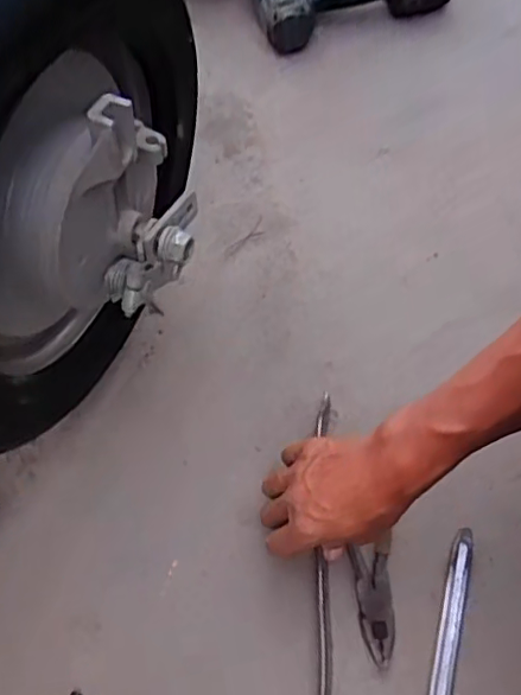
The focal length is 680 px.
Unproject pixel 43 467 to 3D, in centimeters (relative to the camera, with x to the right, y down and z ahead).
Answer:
(-20.6, 11.6, 64.4)

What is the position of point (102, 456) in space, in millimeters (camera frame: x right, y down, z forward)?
(-149, 104, 640)

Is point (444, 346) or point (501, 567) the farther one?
point (444, 346)

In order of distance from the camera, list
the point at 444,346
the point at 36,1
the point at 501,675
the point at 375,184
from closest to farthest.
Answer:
the point at 36,1
the point at 501,675
the point at 444,346
the point at 375,184

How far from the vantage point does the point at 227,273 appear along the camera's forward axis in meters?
0.753

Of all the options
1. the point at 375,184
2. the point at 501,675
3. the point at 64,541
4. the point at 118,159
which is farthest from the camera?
the point at 375,184

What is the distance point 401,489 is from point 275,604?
174 mm

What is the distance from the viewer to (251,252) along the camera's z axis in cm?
76.0

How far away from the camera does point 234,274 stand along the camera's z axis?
2.465 feet

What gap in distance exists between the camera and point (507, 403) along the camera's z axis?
45.3 cm

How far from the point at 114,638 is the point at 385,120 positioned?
63.8cm

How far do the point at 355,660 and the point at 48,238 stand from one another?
1.330 ft

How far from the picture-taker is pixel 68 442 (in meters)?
0.649

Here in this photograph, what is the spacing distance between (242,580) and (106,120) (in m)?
0.387

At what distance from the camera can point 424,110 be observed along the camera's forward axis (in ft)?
2.853

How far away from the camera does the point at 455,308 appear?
28.33 inches

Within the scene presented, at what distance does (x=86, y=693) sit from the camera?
54.7cm

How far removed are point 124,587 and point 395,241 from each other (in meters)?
0.456

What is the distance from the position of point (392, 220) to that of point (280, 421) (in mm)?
267

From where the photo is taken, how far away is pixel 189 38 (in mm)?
540

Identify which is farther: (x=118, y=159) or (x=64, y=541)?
(x=64, y=541)

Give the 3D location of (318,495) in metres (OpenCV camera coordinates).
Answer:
(0.045, 0.116, 0.522)

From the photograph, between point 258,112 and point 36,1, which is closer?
point 36,1
